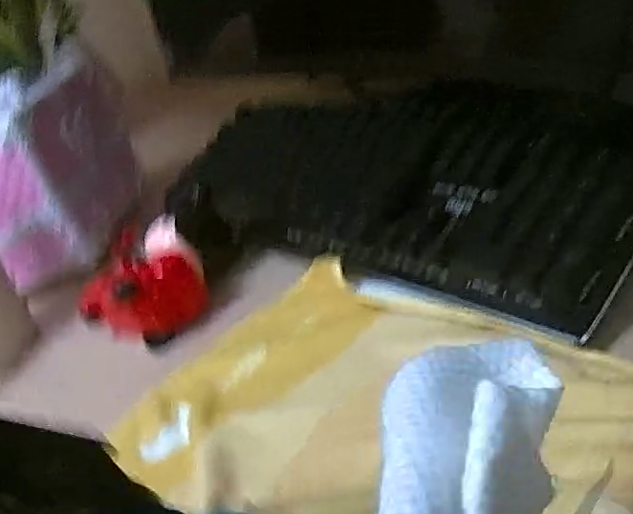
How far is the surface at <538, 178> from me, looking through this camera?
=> 35.3 centimeters
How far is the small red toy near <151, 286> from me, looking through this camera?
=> 43.9 centimeters
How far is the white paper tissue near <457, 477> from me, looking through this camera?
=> 12.9 centimeters
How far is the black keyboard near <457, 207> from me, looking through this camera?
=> 38.0 centimeters
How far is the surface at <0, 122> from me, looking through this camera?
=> 53.9 centimeters
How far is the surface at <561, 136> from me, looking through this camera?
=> 36.7 centimeters
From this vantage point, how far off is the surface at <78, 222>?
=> 58.8 centimeters
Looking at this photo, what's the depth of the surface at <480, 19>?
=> 36.5 centimeters
